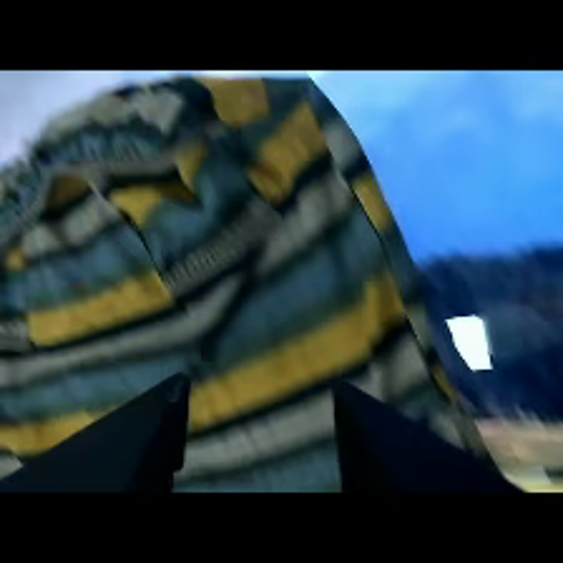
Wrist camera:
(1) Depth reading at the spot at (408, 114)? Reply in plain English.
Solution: The distance from the camera to the spot at (408, 114) is 31.5 cm.
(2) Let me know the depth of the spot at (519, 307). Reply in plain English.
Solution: The range from the camera to the spot at (519, 307) is 30.0 cm.
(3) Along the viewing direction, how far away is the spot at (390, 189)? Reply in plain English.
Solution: Seen from the camera, the spot at (390, 189) lies at a depth of 32.7 cm.
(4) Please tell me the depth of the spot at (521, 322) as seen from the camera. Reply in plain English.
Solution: The estimated depth of the spot at (521, 322) from the camera is 30.0 cm.
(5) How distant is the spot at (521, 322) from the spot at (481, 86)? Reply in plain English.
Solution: The distance of the spot at (481, 86) from the spot at (521, 322) is about 12.2 cm.
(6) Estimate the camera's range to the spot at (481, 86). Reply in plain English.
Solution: The camera sees the spot at (481, 86) at a depth of 29.2 cm.
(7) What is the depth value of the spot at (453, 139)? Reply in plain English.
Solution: As far as I can tell, the spot at (453, 139) is 30.5 cm from the camera.
